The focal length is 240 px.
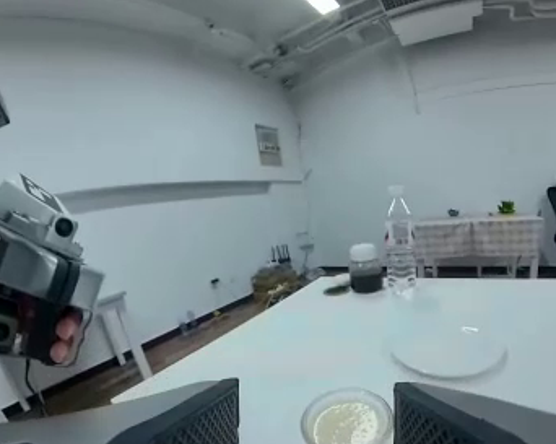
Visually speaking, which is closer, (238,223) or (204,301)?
(204,301)

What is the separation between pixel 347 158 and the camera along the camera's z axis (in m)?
3.290

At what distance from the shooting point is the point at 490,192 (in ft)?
7.085

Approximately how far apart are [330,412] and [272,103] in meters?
3.712

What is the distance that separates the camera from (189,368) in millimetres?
339

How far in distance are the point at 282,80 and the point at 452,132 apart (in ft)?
8.128

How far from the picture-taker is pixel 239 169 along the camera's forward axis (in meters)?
2.896

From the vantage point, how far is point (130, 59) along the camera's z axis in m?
2.031

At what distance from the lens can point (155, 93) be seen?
221.5 centimetres

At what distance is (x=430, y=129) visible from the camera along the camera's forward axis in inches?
100.26

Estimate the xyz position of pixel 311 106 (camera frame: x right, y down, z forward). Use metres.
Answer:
(0.464, -1.736, 3.565)

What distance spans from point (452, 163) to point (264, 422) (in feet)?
10.232

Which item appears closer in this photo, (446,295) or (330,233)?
(446,295)

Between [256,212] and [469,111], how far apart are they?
2789mm

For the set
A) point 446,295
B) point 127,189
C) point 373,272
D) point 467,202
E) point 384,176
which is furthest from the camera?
point 384,176

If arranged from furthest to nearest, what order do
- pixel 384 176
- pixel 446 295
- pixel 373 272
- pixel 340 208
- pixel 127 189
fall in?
pixel 340 208
pixel 384 176
pixel 127 189
pixel 373 272
pixel 446 295

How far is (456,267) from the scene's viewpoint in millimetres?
2558

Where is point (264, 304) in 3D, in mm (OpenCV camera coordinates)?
(-172, 949, 2727)

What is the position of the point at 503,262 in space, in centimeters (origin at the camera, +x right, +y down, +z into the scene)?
(252.1, 37.3, 207.6)

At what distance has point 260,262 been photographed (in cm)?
307.9

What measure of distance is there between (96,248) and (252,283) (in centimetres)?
173.9

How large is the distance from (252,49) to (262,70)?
38.8 cm

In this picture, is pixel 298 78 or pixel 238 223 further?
pixel 298 78
